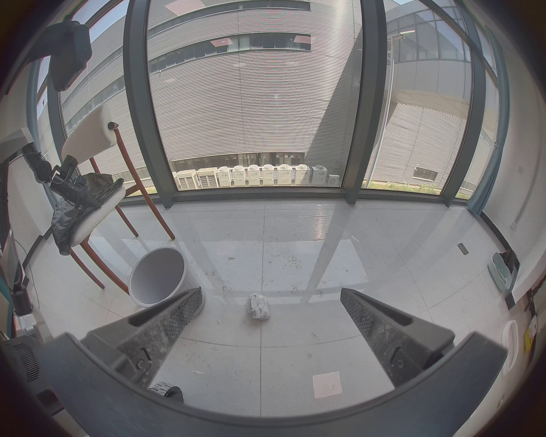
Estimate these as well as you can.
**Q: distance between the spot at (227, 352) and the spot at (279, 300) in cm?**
Estimated: 27.8 cm.

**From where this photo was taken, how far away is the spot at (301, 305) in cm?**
I'd say 52.0 cm.

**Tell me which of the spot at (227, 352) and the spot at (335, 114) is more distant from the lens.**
The farther one is the spot at (335, 114).

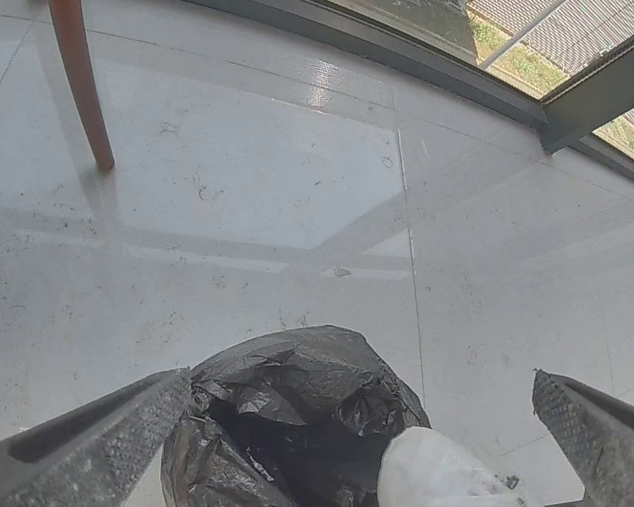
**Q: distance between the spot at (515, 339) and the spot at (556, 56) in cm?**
Estimated: 80.4 cm.

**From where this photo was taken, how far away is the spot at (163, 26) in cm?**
I'd say 58.4 cm.

